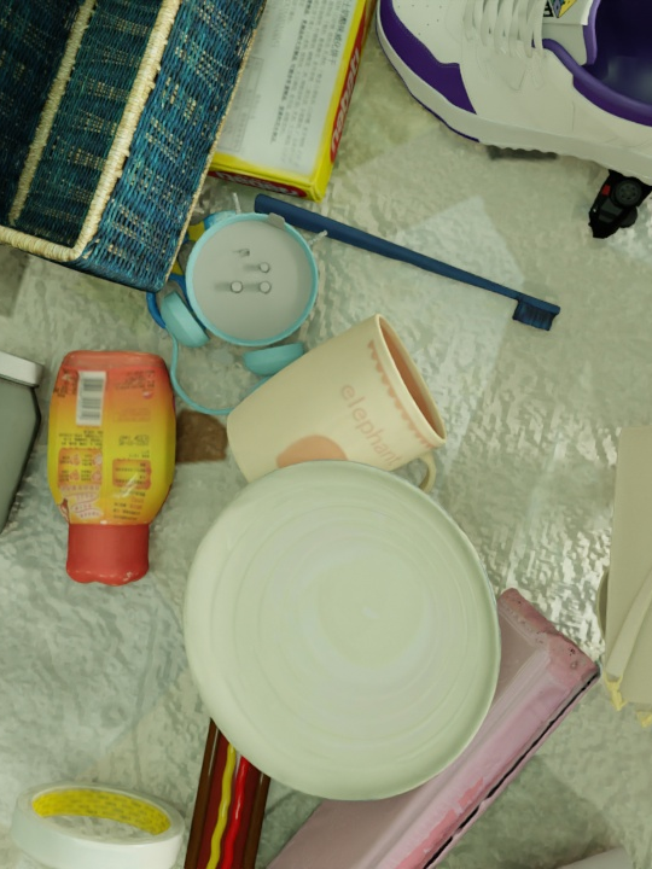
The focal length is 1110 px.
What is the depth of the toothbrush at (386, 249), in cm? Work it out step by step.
Edges: (253, 202), (554, 320)
Actual span parallel to the image plane ≈ 18.9 cm
Span in the image = √((554 - 253)² + (320 - 202)²) = 323 px
Depth = focal length × actual span / span in the image = 1110 × 18.9 / 323 = 65.0 cm
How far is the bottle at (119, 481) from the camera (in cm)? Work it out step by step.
Edges: (115, 351), (107, 585)
Actual span parallel to the image plane ≈ 13.6 cm
Span in the image = √((115 - 107)² + (585 - 351)²) = 234 px
Depth = focal length × actual span / span in the image = 1110 × 13.6 / 234 = 64.5 cm
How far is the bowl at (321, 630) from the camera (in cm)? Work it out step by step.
Edges: (338, 460), (338, 799)
Actual span parallel to the image plane ≈ 18.2 cm
Span in the image = 799 - 460 = 339 px
Depth = focal length × actual span / span in the image = 1110 × 18.2 / 339 = 59.6 cm
